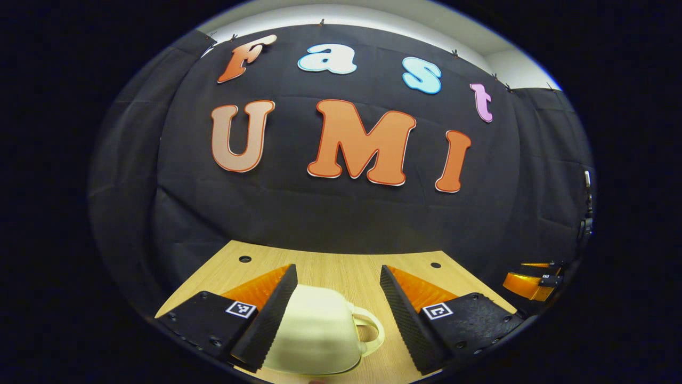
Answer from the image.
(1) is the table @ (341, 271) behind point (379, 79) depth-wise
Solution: Yes
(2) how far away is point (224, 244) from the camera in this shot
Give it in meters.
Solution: 0.736 meters
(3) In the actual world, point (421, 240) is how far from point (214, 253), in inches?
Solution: 42.6 inches
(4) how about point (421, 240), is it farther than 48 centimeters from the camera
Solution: Yes
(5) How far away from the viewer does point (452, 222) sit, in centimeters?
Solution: 68.8 centimeters
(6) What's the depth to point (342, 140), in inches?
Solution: 21.9 inches
